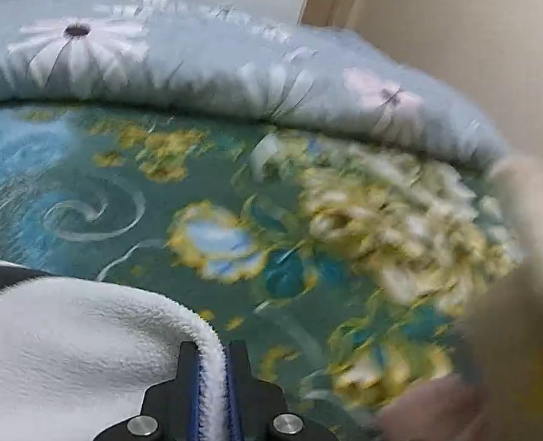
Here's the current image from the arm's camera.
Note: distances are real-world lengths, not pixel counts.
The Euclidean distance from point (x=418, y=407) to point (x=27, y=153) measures 37cm.
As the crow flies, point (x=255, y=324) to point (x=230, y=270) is 5cm.
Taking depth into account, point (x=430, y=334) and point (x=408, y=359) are 4cm apart.
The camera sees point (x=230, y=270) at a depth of 26cm.
